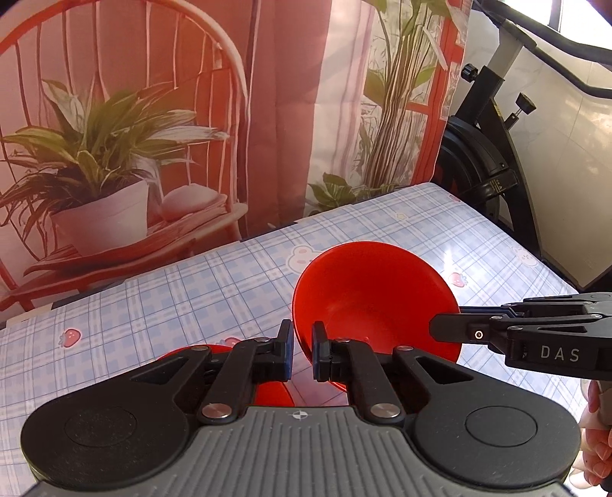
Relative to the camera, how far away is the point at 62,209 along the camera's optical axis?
0.263m

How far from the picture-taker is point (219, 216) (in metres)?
0.436

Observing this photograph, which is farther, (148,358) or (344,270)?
(148,358)

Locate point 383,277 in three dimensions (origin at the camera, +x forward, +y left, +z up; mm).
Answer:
(204, -61, -14)

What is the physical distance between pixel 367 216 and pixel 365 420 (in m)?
0.365

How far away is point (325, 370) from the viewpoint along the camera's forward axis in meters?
0.102

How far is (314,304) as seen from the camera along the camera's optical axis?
0.188 m

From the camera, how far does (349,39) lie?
0.325 m

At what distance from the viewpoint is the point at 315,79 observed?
35.6 centimetres

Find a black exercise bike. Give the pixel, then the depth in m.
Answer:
(489, 153), 0.587 m

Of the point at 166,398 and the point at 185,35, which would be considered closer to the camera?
the point at 166,398

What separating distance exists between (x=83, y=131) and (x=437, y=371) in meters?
0.368

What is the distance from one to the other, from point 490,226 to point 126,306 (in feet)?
1.811

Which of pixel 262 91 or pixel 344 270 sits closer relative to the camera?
pixel 344 270

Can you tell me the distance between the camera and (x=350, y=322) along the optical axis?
0.652 ft

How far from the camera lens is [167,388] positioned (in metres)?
0.065

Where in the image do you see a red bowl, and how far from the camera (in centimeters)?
(373, 294), 20.5 centimeters

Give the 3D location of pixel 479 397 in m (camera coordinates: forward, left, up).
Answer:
(0.056, -0.045, -0.035)

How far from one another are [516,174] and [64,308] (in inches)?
36.27

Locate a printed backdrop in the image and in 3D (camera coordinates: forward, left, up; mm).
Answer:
(153, 114), at (270, 171, 167)
